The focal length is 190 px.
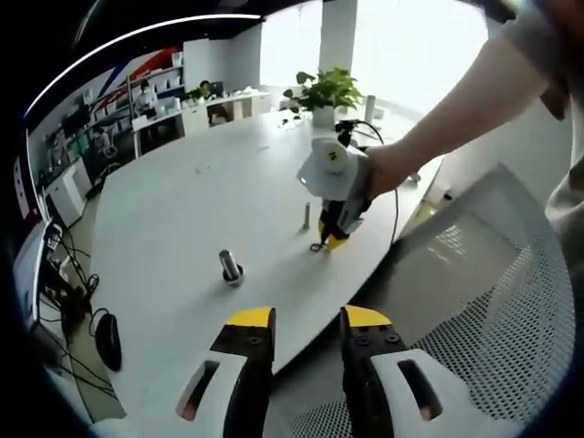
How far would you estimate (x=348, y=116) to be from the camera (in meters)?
1.12

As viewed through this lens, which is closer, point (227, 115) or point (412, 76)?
point (412, 76)

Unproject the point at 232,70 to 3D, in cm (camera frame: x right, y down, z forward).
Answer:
(-192.8, -398.7, 363.8)

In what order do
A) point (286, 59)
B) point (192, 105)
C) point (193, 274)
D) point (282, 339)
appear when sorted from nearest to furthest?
point (282, 339) < point (193, 274) < point (192, 105) < point (286, 59)

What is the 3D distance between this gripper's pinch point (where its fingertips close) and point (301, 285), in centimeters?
17.5

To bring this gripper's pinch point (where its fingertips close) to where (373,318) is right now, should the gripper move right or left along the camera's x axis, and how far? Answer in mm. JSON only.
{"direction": "right", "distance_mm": 39}

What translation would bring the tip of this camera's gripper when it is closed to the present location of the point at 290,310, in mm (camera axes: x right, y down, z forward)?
(-19, 78, 135)

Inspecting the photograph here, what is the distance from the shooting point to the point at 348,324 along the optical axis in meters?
0.09

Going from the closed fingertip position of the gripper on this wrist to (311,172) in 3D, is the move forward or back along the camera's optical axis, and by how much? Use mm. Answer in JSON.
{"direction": "forward", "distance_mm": 100}

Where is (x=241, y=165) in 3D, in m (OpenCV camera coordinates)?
(-0.209, -0.185, 0.586)

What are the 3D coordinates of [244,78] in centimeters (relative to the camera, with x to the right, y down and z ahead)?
(-149.2, -350.3, 354.9)

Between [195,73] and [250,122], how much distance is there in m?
4.80

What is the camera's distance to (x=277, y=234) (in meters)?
0.37

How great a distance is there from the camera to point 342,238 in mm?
303

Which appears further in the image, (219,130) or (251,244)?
(219,130)

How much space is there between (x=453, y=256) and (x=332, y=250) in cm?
28.9

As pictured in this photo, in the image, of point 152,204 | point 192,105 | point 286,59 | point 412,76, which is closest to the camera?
point 152,204

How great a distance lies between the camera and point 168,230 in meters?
0.36

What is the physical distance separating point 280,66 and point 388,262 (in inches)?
161.15

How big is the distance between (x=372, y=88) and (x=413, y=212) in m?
2.45

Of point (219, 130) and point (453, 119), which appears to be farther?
point (219, 130)

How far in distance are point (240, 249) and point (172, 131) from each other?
15.504 ft

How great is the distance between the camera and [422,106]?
174.6 centimetres

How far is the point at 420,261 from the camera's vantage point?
1.075ft

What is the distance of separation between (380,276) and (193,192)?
1.656 ft

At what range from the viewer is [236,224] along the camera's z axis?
385 millimetres

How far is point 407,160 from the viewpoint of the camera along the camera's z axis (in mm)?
211
